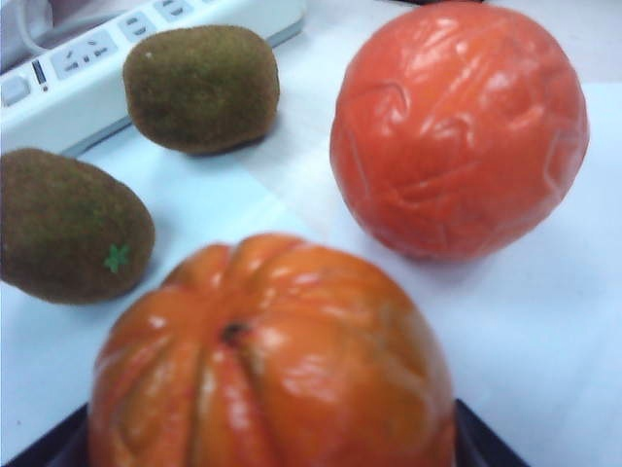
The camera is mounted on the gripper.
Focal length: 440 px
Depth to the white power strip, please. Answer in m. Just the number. 0.224
